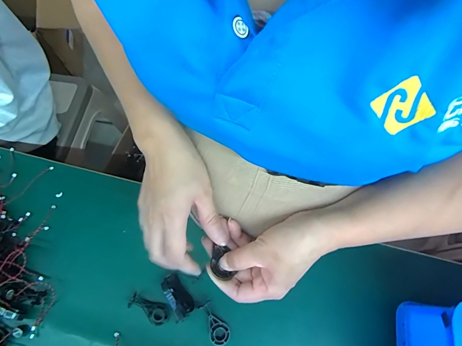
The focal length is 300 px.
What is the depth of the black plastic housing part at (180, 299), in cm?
44.5
